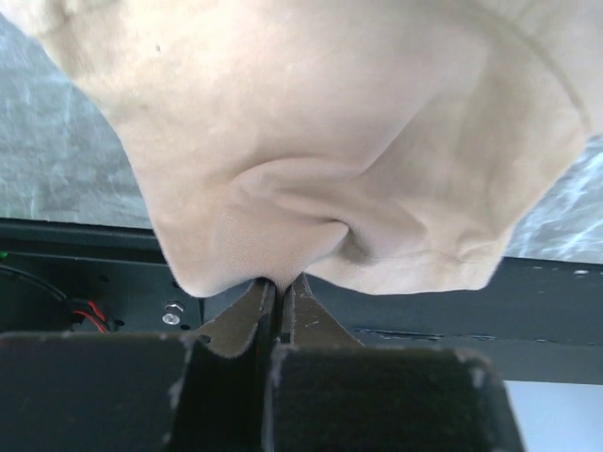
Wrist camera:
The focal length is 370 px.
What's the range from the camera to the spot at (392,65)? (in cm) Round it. Around 13 centimeters
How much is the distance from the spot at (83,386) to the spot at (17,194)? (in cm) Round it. Around 19 centimeters
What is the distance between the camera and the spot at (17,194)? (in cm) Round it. Around 18 centimeters
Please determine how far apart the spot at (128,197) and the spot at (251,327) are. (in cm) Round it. Around 12 centimeters
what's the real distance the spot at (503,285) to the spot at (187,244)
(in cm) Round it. Around 17 centimeters
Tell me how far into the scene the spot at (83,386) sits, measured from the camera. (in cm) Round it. Around 3 centimeters
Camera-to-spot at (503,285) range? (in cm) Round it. Around 21 centimeters
